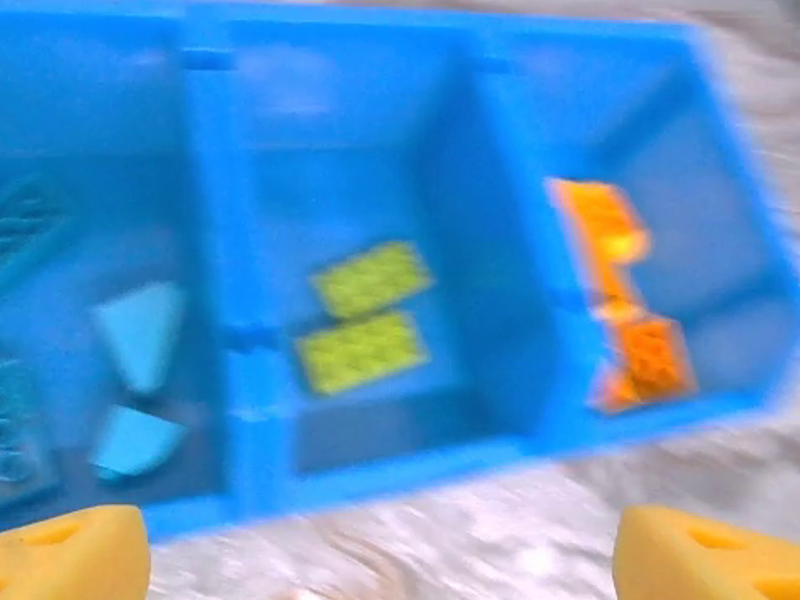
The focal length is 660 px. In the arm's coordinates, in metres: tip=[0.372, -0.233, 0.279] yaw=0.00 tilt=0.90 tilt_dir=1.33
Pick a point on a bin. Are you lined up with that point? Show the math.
Bin: at (210, 228)
Going straight down, the gripper lands at: (231, 575)
Gap right in the image ≈ -0.028 m
Gap up in the image ≈ 0.131 m
Image right, in the arm's axes = (cos(yaw), sin(yaw)) = (cos(0.00), sin(0.00)) = (1.000, 0.000)
Image up, in the arm's axes = (-sin(yaw), cos(yaw)) = (0.000, 1.000)
Move = gap right × image right + gap up × image up = -0.028 × (1.000, 0.000) + 0.131 × (0.000, 1.000) = (-0.028, 0.131) m
New position = tip + move = (0.372, -0.233) + (-0.028, 0.131) = (0.344, -0.102) m
Distance to move = √((-0.028)² + 0.131²) = 0.134 m
Lined up (within 0.02 m)? 0.134 ≥ 0.02, so no
